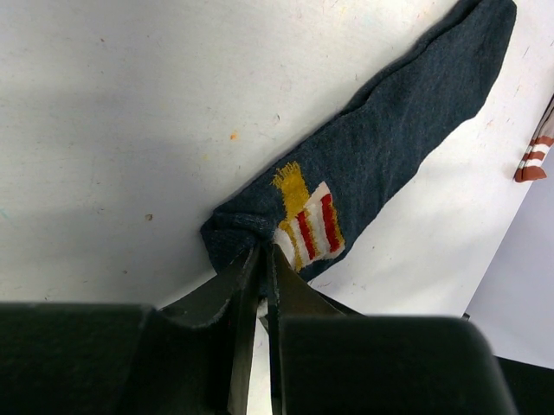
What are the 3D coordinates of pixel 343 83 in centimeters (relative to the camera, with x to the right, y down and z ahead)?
(3.1, -5.8, 15.5)

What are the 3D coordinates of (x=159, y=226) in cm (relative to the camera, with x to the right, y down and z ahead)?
(-4.3, 0.6, 12.6)

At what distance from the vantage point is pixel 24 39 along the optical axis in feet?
0.261

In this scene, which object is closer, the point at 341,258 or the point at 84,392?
the point at 84,392

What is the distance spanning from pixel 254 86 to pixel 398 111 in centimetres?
8.8

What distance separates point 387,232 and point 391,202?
0.028m

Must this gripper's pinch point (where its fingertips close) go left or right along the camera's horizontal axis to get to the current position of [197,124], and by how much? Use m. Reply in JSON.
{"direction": "left", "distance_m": 0.021}

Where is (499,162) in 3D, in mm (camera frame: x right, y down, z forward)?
(244, -51, 365)

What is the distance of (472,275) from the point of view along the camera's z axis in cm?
53.0

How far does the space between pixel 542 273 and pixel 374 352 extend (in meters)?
0.677

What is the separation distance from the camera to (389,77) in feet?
0.553

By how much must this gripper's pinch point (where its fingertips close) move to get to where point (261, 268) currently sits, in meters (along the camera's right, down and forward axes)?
(0.000, 0.009, 0.002)

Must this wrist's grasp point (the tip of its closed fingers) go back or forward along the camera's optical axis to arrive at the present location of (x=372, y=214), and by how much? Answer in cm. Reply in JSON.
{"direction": "forward", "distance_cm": 5.2}

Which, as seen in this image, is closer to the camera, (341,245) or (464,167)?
(341,245)

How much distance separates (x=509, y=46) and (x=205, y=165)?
10.27 inches

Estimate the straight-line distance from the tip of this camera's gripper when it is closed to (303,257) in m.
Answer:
0.033

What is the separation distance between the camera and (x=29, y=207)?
0.095 metres

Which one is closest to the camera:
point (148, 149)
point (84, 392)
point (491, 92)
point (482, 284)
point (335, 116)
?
point (84, 392)

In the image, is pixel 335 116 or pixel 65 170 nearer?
pixel 65 170

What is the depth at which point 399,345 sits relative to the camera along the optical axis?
32 mm

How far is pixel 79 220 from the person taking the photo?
0.106 m

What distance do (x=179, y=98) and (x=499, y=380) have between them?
108mm

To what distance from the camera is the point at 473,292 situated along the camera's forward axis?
0.606 meters

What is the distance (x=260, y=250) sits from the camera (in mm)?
146

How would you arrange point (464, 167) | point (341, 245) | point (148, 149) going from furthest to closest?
point (464, 167), point (341, 245), point (148, 149)

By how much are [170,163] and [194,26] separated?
0.044m

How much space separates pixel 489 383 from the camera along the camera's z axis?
30 millimetres
